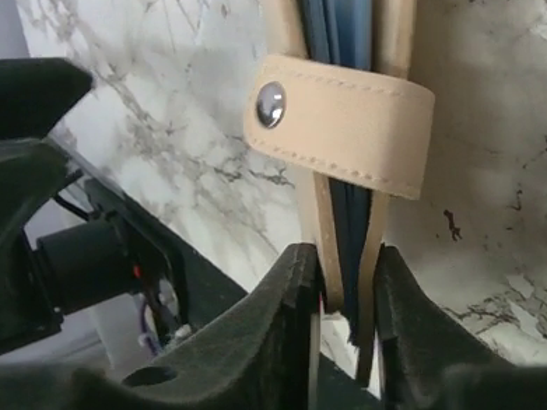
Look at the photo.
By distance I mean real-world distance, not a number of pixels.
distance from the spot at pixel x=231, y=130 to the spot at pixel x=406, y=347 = 8.4 inches.
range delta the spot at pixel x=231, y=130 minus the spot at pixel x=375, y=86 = 6.6 inches.
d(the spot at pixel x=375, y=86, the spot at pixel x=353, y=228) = 1.3 inches.
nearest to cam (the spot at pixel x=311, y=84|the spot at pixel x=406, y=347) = The spot at pixel x=406, y=347.
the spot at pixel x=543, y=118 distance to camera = 5.2 inches.
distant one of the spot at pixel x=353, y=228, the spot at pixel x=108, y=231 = The spot at pixel x=108, y=231.
